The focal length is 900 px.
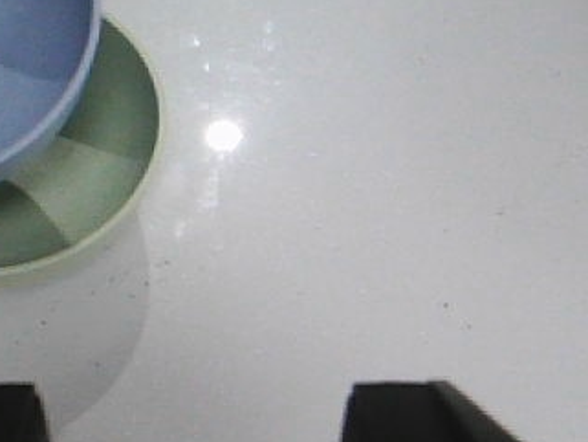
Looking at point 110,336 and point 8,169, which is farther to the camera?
point 110,336

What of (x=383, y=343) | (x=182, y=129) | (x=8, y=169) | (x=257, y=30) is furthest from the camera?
(x=257, y=30)

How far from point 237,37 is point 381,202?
11.0cm

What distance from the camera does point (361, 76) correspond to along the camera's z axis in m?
0.442

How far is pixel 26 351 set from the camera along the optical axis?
1.163ft

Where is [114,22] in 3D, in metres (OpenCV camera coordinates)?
(-0.073, -0.081, 0.363)

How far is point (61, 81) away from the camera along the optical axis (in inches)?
13.62

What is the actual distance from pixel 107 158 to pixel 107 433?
119mm

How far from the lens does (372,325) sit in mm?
383

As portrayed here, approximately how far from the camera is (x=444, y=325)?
38.9 centimetres

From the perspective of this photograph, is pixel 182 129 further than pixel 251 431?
Yes

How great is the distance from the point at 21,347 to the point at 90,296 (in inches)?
1.39

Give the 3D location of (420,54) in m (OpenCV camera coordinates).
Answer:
(0.061, -0.082, 0.453)

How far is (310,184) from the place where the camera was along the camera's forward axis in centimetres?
41.0

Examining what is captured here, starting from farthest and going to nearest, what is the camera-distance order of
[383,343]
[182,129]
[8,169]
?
[182,129] → [383,343] → [8,169]

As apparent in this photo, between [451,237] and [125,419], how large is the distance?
162mm

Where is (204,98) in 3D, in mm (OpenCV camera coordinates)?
(-42, -58, 423)

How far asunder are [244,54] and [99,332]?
0.158 meters

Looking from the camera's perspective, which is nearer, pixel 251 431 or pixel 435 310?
pixel 251 431

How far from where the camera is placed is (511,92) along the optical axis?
45.0 centimetres

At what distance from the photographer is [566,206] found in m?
0.425

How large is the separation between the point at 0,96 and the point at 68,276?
0.262 feet

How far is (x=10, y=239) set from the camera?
1.210ft
